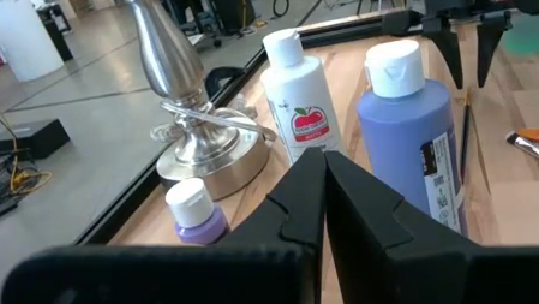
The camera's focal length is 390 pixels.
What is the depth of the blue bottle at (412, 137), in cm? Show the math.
Actual size ≈ 4.9 cm
Opposite edges: (364, 142), (454, 134)
Apparent size = sqrt((454 - 364)^2 + (142 - 134)^2) = 90 px
Depth = focal length * actual size / apparent size = 390 * 4.9 / 90 = 21.2 cm
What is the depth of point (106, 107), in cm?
294.7
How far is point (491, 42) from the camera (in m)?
0.393
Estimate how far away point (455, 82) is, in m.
0.434
